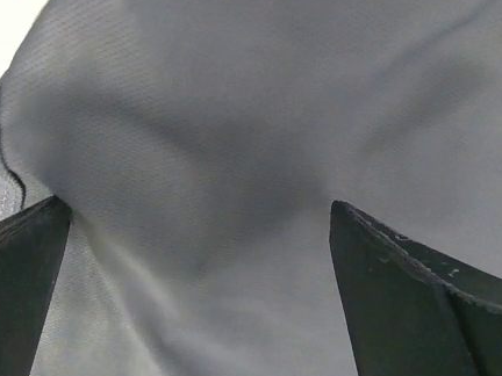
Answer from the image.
### if the hand moves 60 mm straight ahead, does it still fall short of the grey cloth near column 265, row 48
True or false?
false

### Work out how far left or right the grey cloth is from the claw.
right by 20 mm

